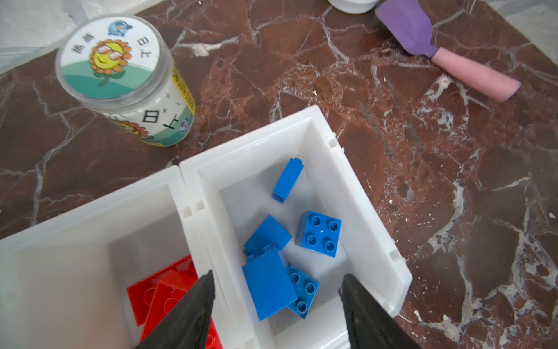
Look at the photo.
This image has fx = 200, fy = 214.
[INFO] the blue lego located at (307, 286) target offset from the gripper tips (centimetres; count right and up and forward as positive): +2.7, -8.1, +5.5
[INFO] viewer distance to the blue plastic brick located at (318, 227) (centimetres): 17.8
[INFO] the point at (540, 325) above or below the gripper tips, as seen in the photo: below
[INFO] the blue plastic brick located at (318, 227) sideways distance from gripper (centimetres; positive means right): +3.7
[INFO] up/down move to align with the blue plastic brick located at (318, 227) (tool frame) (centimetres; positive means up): -3.3
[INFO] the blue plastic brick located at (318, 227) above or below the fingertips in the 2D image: above
